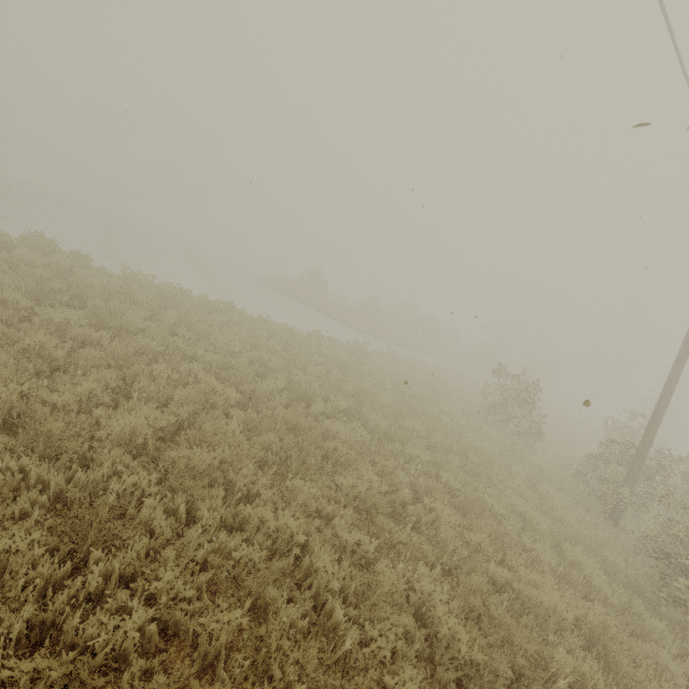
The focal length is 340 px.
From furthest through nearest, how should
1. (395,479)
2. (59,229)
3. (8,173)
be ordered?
(8,173) > (59,229) > (395,479)

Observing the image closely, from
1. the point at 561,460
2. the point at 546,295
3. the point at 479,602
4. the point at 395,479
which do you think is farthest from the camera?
the point at 546,295

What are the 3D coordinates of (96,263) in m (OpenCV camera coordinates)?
(-10.32, -3.38, 14.33)

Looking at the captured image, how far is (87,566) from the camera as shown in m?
3.52

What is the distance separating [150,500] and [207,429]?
4.67 ft

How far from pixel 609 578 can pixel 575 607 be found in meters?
3.07

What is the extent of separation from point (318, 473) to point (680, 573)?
9031mm

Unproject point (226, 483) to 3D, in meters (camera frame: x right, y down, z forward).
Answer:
(-1.88, 2.22, 5.48)

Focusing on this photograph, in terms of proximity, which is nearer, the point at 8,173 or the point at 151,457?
the point at 151,457

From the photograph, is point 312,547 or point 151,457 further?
point 151,457

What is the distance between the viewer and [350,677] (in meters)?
3.70

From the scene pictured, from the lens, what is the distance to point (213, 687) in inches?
111

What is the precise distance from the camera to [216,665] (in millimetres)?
3291

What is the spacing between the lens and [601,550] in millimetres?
8047

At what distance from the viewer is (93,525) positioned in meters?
3.63

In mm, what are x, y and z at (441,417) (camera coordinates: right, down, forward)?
(3610, 2693, 12766)

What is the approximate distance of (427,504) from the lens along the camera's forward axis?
655cm

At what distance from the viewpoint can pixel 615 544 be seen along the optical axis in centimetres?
820

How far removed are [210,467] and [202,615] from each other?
6.42 feet

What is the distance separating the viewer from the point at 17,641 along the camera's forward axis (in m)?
2.77

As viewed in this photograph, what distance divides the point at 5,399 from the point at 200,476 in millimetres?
2781

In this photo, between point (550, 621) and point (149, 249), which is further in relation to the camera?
point (149, 249)

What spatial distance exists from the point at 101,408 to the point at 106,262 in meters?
12.4
